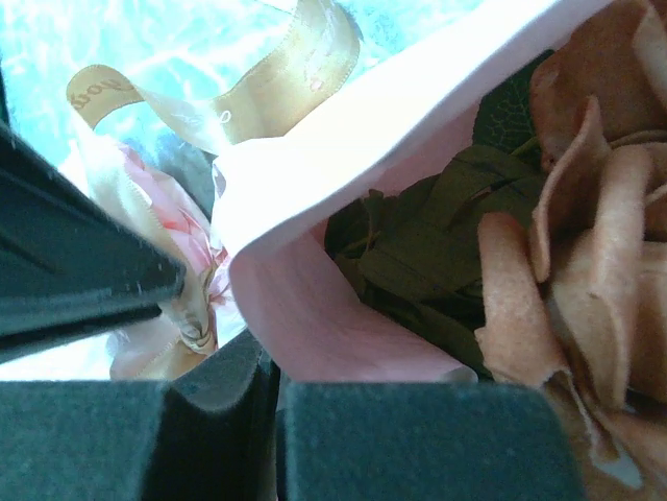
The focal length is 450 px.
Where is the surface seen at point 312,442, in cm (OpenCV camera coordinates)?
(-0.1, 1.3, 3.0)

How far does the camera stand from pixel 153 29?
20.2 cm

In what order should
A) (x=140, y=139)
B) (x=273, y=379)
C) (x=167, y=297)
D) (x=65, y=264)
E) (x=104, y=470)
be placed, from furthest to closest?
(x=140, y=139)
(x=167, y=297)
(x=65, y=264)
(x=273, y=379)
(x=104, y=470)

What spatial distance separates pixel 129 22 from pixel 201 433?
231 mm

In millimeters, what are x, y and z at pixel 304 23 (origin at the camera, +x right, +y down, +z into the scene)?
(-9, -68, 135)

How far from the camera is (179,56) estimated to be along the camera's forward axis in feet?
0.632

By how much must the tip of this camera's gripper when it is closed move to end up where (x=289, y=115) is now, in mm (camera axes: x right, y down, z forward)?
(1, -63, 2)

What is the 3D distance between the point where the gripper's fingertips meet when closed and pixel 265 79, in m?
0.074

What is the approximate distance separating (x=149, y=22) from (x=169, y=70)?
0.028 metres

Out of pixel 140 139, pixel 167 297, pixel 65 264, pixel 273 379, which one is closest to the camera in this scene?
pixel 273 379

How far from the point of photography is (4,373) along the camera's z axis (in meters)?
0.198

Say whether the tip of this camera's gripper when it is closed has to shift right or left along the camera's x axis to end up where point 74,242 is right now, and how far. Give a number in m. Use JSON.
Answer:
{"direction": "left", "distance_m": 0.054}

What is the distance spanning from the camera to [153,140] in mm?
206

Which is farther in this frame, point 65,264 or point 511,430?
point 65,264

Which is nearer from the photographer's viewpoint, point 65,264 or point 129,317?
point 65,264

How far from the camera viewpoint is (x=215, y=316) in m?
0.148

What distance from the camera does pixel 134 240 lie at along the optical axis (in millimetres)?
129

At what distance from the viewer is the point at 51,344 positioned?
0.393 ft

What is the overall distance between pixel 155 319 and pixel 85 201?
0.148 feet

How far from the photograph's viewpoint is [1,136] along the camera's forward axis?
0.360ft

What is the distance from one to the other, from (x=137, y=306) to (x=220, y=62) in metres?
0.105

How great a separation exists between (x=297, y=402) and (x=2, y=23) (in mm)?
410

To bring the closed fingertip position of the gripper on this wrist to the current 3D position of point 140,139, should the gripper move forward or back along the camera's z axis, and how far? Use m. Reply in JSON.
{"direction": "forward", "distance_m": 0.064}

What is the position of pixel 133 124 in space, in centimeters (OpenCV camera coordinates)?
(-9.8, -6.1, 21.4)

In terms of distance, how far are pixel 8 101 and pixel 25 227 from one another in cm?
28.4

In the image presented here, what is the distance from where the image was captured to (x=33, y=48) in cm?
28.3
